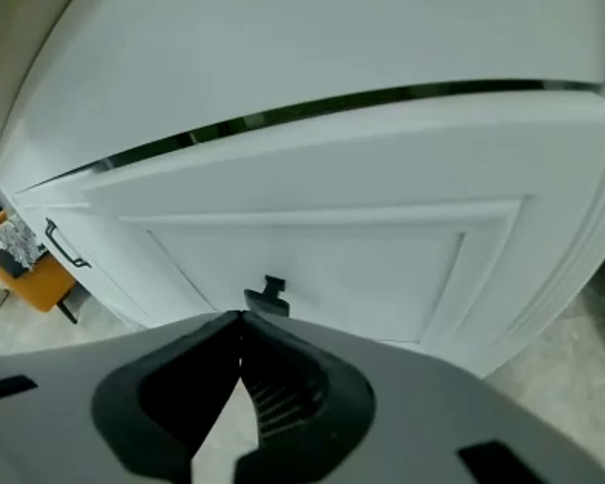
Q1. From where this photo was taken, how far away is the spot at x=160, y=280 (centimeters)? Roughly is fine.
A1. approx. 23 cm

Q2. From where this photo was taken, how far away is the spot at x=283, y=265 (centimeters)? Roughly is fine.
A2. approx. 14 cm

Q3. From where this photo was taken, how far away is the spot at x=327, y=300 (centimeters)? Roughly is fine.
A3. approx. 16 cm

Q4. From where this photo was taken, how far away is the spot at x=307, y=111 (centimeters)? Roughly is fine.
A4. approx. 8 cm

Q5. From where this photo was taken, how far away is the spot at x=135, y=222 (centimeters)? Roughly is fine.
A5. approx. 14 cm

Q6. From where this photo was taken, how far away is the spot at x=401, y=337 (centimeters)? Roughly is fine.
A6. approx. 17 cm

